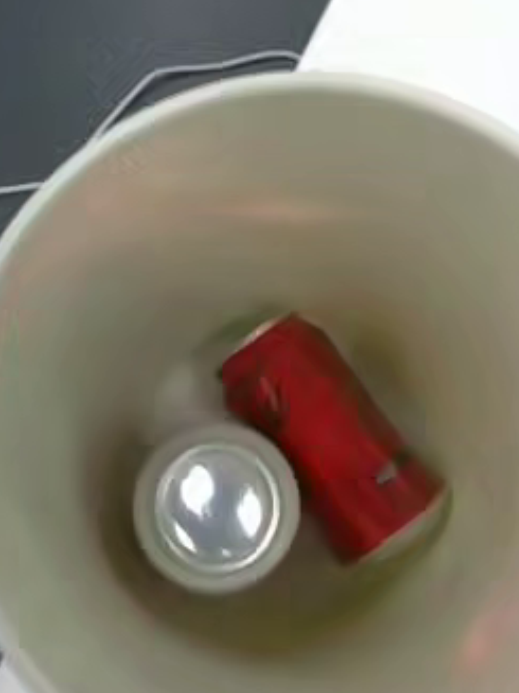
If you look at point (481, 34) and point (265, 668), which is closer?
point (265, 668)

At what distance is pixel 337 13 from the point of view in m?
0.529

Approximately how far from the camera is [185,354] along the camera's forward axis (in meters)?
0.379

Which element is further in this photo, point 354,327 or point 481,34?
point 481,34

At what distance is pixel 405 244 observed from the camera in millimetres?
315

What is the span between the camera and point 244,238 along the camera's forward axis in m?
0.330

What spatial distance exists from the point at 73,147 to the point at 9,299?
3.792 feet

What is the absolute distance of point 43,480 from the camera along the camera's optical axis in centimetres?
27.6

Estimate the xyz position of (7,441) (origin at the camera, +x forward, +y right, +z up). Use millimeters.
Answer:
(249, -75, -28)

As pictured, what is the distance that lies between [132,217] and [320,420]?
131 mm

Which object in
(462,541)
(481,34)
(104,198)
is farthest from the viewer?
(481,34)

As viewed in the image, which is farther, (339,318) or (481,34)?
(481,34)

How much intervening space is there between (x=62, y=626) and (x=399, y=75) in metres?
0.402

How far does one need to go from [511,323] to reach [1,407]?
176 mm

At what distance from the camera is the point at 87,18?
4.580 feet

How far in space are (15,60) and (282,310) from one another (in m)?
1.170

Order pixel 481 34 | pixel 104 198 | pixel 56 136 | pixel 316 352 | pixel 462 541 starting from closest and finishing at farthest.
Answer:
pixel 104 198
pixel 462 541
pixel 316 352
pixel 481 34
pixel 56 136

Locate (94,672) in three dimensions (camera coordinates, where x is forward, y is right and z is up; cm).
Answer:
(24.0, -4.7, -9.3)

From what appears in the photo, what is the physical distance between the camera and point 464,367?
340 mm

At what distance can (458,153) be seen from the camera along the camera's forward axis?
0.849 feet

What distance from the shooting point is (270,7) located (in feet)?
4.605

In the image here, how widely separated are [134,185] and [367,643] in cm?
19.4

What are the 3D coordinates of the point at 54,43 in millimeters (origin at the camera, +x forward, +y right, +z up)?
(1383, -348, 513)
